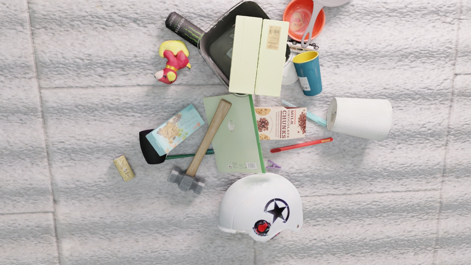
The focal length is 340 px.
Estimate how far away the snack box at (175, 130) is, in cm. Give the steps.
Endpoints: (152, 146), (198, 113)
True size ≈ 17.2 cm
Size in pixels = sqrt((198 - 152)^2 + (146 - 113)^2) = 57 px
Depth = focal length * true size / size in pixels = 340 * 17.2 / 57 = 102.6 cm
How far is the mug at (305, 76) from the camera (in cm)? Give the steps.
Endpoints: (304, 52), (310, 96)
True size ≈ 13.6 cm
Size in pixels = sqrt((310 - 304)^2 + (96 - 52)^2) = 44 px
Depth = focal length * true size / size in pixels = 340 * 13.6 / 44 = 105.1 cm
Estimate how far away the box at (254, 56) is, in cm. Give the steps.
Endpoints: (260, 17), (251, 94)
True size ≈ 19.0 cm
Size in pixels = sqrt((260 - 251)^2 + (94 - 17)^2) = 78 px
Depth = focal length * true size / size in pixels = 340 * 19.0 / 78 = 82.8 cm
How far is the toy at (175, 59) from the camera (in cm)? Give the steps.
Endpoints: (170, 40), (170, 84)
True size ≈ 13.3 cm
Size in pixels = 84 - 40 = 44 px
Depth = focal length * true size / size in pixels = 340 * 13.3 / 44 = 102.8 cm
